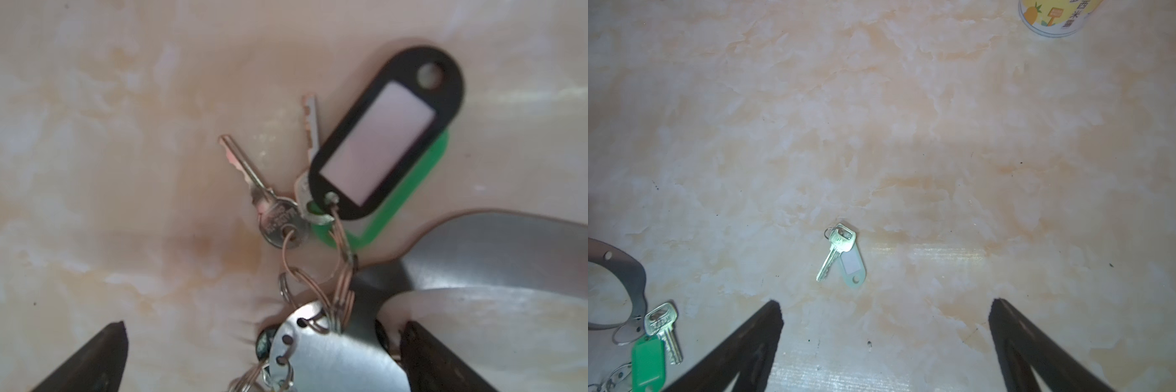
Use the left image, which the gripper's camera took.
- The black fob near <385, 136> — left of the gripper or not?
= nope
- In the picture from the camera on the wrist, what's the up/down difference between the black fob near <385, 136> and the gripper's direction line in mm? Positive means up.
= +60
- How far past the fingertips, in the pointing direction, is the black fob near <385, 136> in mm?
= 16
